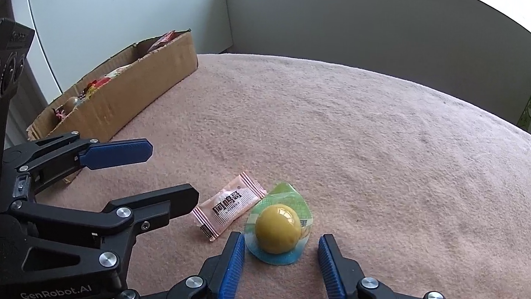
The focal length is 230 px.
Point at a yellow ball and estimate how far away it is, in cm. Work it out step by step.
Position in the image: (279, 223)
Edge pixels: (272, 204), (283, 252)
Span in the image = sqrt((283 - 272)^2 + (252 - 204)^2) = 49 px
Physical span: about 2.6 cm
Distance from the camera = focal length * physical span / span in the image = 230 * 2.6 / 49 = 12.2 cm
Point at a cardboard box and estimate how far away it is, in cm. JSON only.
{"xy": [116, 103], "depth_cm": 19.5}
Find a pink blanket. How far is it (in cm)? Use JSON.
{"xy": [429, 190], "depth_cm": 14.3}
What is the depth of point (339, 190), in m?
0.150
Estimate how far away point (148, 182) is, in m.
0.163
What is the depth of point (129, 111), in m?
0.218
